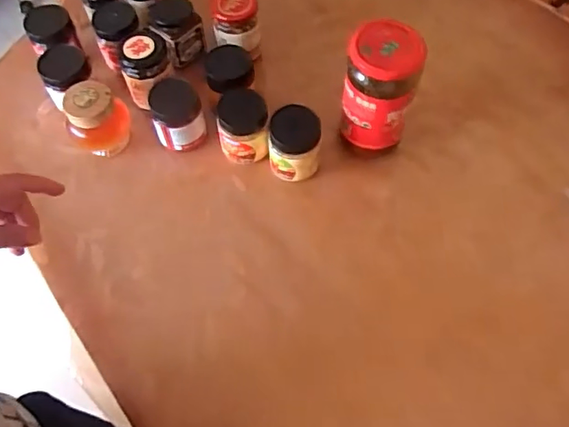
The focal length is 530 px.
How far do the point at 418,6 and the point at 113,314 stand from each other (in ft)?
2.137

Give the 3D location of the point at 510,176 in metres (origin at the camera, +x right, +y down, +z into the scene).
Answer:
(0.292, -0.049, 0.684)

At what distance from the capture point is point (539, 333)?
596 millimetres

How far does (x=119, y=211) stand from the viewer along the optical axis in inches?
26.97

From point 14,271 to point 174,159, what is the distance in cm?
24.3

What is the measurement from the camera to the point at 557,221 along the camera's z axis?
64.7 centimetres

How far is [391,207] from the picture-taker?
0.668 meters

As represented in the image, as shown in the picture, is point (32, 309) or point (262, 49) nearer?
point (32, 309)

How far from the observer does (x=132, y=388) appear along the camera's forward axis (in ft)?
1.957

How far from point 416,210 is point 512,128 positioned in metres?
0.194

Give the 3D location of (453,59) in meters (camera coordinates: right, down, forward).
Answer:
(0.259, -0.236, 0.799)

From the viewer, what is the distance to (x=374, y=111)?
611 mm

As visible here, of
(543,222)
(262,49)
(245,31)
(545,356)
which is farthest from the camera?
(262,49)

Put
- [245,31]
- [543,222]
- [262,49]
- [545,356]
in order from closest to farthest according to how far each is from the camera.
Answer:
[545,356]
[543,222]
[245,31]
[262,49]

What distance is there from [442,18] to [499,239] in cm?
39.0

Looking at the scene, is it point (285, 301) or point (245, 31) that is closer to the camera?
point (285, 301)

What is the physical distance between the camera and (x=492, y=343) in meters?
0.592

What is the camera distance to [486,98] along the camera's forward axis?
75.5 centimetres

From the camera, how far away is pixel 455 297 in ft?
2.001

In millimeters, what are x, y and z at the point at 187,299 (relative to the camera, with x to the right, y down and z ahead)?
(-113, 100, 618)

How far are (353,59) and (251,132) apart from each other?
157 mm

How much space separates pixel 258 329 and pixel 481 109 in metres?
0.440
